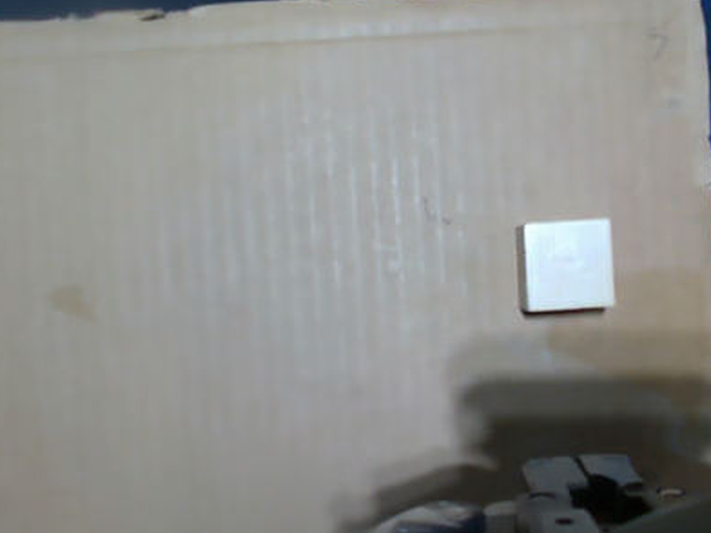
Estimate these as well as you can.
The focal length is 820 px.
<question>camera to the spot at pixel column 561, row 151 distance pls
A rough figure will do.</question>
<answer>30 cm</answer>
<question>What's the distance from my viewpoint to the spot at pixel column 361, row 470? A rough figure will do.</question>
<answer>30 cm</answer>
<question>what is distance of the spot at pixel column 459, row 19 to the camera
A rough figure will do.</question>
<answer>30 cm</answer>
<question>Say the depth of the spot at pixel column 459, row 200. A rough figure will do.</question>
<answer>30 cm</answer>
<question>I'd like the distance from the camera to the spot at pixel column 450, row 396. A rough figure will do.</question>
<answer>30 cm</answer>
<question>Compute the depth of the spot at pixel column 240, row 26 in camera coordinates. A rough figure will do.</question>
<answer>31 cm</answer>
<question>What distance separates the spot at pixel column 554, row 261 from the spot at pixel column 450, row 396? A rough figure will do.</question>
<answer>7 cm</answer>
